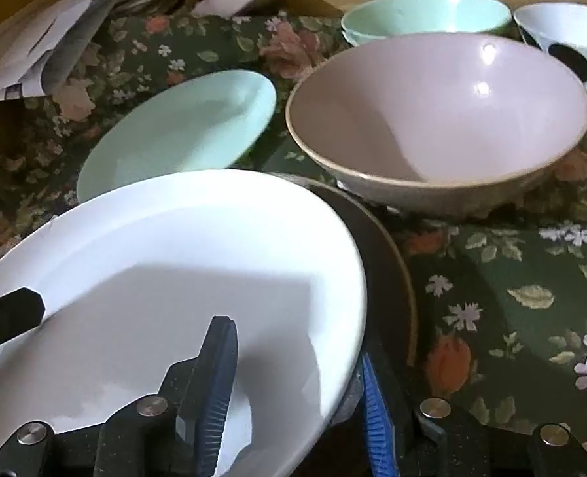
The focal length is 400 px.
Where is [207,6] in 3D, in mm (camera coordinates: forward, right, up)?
(332, -81, 219)

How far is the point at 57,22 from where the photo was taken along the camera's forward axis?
0.306 m

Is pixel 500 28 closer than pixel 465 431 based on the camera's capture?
No

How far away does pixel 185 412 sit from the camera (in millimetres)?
74

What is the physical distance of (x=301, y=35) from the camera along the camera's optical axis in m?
0.338

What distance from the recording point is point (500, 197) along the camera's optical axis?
144 mm

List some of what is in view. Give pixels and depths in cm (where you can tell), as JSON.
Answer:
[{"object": "mint bowl", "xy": [425, 12], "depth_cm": 33.0}, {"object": "dark plate", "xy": [395, 277]}, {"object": "pink bowl", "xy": [438, 120], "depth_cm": 23.0}]

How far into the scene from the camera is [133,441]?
2.50 inches

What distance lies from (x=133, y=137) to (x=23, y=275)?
0.703 feet

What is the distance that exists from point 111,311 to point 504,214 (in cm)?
18.7

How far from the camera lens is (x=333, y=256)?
12.3 cm

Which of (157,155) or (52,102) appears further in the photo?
(52,102)

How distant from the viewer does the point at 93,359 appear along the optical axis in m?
0.138

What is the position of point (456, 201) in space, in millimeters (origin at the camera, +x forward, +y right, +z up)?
(146, 62, 14)

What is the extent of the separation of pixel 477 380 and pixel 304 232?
0.084 m

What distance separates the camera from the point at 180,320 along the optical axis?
0.140 m

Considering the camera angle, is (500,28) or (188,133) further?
(188,133)

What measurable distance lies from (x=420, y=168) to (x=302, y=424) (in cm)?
16.6
